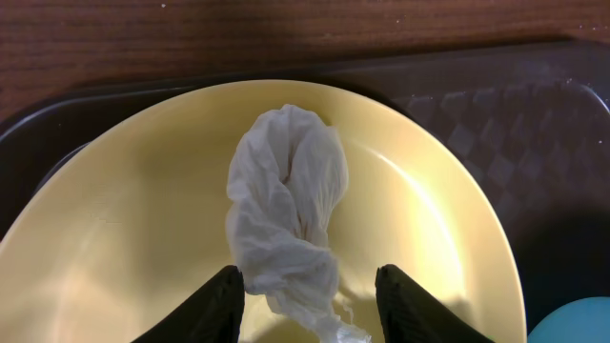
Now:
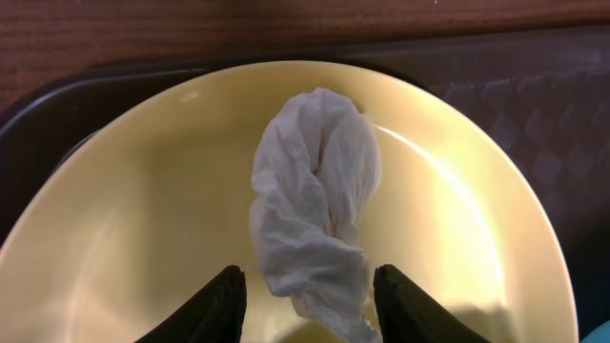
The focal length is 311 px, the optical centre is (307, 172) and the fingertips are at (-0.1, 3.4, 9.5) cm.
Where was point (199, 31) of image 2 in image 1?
[177, 51]
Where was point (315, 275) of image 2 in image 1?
[286, 274]
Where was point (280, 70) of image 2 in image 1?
[253, 88]
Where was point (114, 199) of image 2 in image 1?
[110, 199]
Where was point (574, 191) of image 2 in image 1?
[525, 191]
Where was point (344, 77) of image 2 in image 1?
[313, 93]
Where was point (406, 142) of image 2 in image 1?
[371, 150]
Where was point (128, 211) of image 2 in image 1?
[122, 209]
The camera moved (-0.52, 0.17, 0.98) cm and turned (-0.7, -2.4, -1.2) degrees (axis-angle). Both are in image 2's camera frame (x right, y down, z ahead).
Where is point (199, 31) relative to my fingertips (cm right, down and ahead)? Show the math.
In image 1: (177, 51)
Lens distortion: small
Without the rotation = (177, 51) rotated by (0.7, 2.4, 1.2) degrees = (194, 46)
Parallax in y = 46 - 31 = 15 px
Pixels from centre = 46 - 172 = -126 px
Depth = (focal length * move down - pixels from centre * move ahead) / parallax = (311 * 0.17 - (-126) * 0.98) / 15 = (52.87 - (-123.48)) / 15 = 176.35 / 15 = 11.8 cm
Right of the camera = (x - centre x) * depth / focal length = (199 - 307) * 11.8 / 311 = -4.1 cm
Down from the camera = (y - centre y) * depth / focal length = (31 - 172) * 11.8 / 311 = -5.3 cm
Offset = (right, down, depth) - fingertips = (-4.1, -5.3, 11.8) - (-0.1, 3.4, 9.5) = (-4.0, -8.7, 2.3) cm
Is that point where the fingertips would close? no
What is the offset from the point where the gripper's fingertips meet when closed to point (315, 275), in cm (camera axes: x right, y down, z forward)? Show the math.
In image 1: (286, 274)
Lens distortion: small
Without the rotation = (286, 274) rotated by (0.7, 2.4, 1.2) degrees = (297, 269)
Parallax in x = 297 - 315 = -18 px
Pixels from centre = 297 - 307 = -10 px
Depth = (focal length * move right - pixels from centre * move ahead) / parallax = (311 * (-0.52) - (-10) * 0.98) / (-18) = (-161.72 - (-9.8)) / (-18) = -151.92 / (-18) = 8.4 cm
Right of the camera = (x - centre x) * depth / focal length = (315 - 307) * 8.4 / 311 = 0.2 cm
Down from the camera = (y - centre y) * depth / focal length = (275 - 172) * 8.4 / 311 = 2.8 cm
Offset = (right, down, depth) - fingertips = (0.2, 2.8, 8.4) - (-0.1, 3.4, 9.5) = (0.3, -0.6, -1.1) cm
Is that point where the fingertips would close? yes
